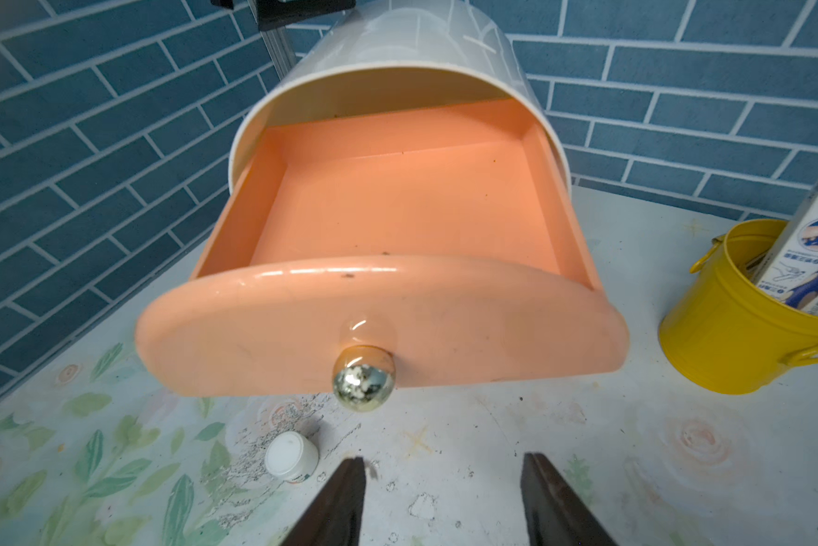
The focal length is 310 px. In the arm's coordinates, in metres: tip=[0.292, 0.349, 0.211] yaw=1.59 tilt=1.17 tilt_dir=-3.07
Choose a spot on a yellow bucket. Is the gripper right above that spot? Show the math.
Yellow bucket: pixel (733, 337)
Where the gripper would land: (465, 536)
Gap right in the picture ≈ 0.223 m
Gap up in the picture ≈ 0.115 m
Picture right, in the arm's axes = (cos(yaw), sin(yaw)) = (cos(1.59), sin(1.59)) = (-0.019, 1.000)
Picture up, in the arm's axes = (-sin(yaw), cos(yaw)) = (-1.000, -0.019)
Move = gap right × picture right + gap up × picture up = 0.223 × (-0.019, 1.000) + 0.115 × (-1.000, -0.019) = (-0.119, 0.221) m
New position = tip + move = (0.292, 0.349) + (-0.119, 0.221) = (0.173, 0.570) m
Distance to move = √((-0.119)² + 0.221²) = 0.251 m
Lined up (within 0.02 m)? 0.251 ≥ 0.02, so no
